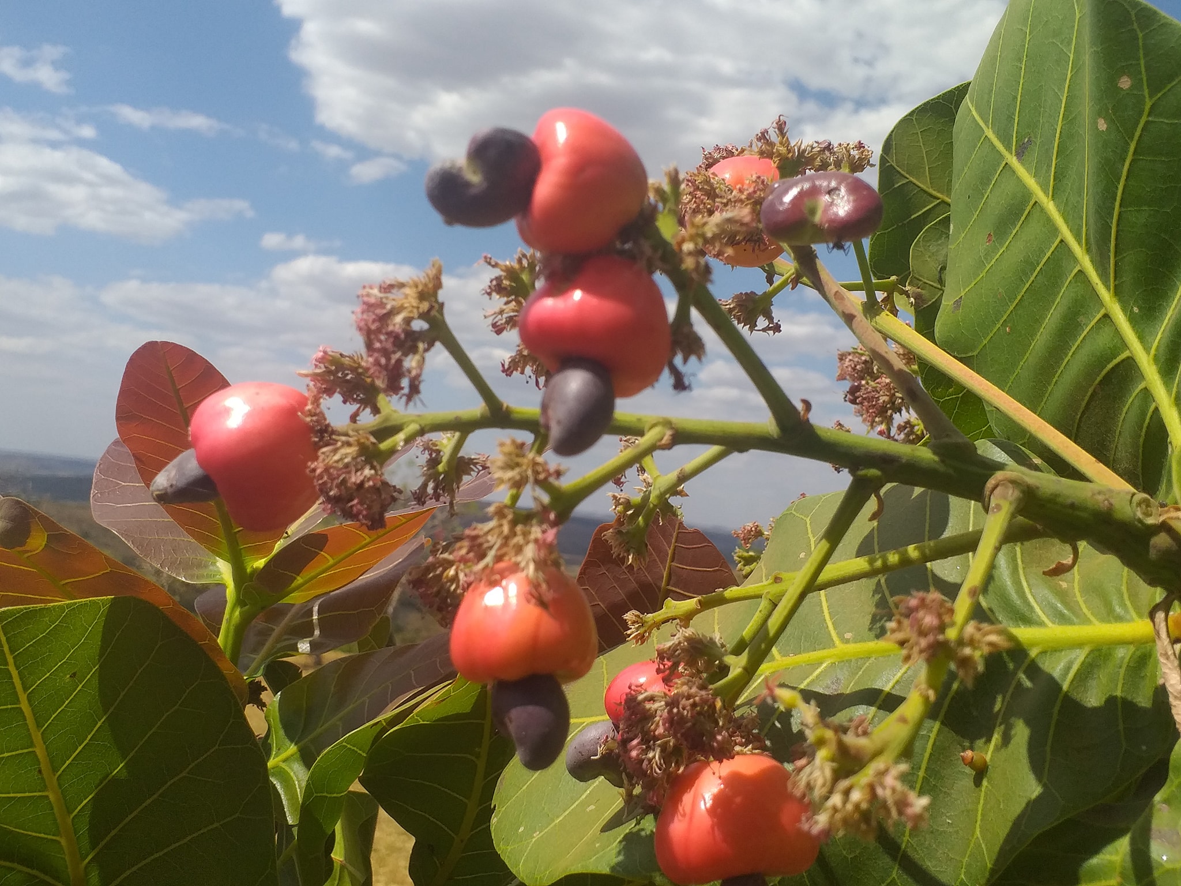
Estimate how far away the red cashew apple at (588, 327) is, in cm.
16.8
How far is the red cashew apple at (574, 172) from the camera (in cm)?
17.1
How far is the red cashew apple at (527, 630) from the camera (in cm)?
17.6
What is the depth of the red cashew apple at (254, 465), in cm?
18.6
